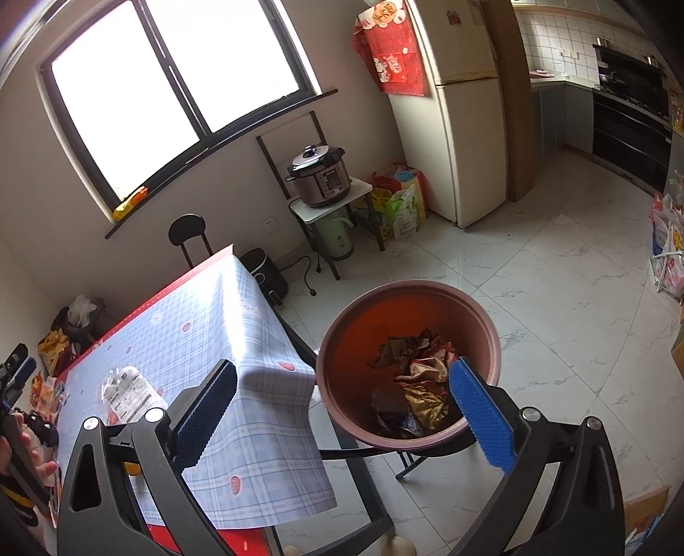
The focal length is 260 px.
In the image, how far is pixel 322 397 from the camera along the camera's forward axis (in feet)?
1.104

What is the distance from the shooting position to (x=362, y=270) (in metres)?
1.525

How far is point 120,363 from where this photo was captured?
523mm

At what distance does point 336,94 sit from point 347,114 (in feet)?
0.486

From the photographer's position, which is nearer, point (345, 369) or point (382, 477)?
point (345, 369)

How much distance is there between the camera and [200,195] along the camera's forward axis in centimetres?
126.8

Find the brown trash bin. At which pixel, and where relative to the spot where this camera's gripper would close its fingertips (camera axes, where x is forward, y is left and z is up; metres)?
(342, 325), offset (0.291, -0.003, -0.030)

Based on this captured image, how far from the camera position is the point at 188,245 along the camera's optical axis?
137.2 centimetres

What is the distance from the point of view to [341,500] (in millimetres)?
734

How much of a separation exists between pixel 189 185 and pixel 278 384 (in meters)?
1.328

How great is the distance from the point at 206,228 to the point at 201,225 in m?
0.407

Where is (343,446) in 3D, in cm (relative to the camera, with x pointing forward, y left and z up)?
(88.1, -1.1, -62.8)

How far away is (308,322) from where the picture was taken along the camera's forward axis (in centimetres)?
139.9

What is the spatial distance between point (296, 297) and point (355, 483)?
1.082m

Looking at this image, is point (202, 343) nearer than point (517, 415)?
No

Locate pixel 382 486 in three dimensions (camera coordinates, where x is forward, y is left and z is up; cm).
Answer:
(73.9, -15.4, -73.0)

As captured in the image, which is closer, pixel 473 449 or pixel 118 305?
pixel 473 449

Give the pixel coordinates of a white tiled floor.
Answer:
(535,300)

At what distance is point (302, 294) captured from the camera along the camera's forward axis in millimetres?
1553
